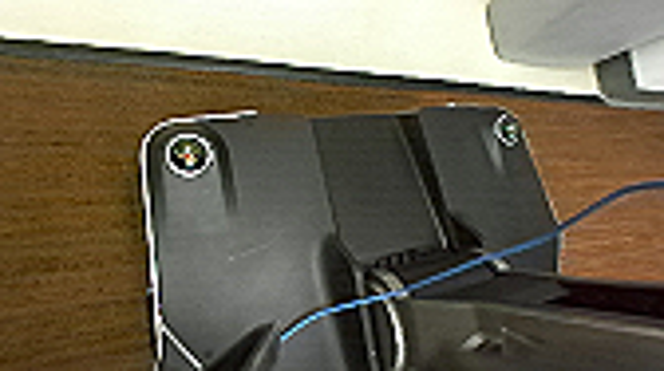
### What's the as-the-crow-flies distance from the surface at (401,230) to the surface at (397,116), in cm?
20.7 cm

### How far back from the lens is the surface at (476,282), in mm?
393 mm

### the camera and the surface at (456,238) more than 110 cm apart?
no

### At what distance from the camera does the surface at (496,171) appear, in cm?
61.4 cm

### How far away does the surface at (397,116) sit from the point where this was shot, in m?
0.626 m

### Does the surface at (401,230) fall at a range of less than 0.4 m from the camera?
no

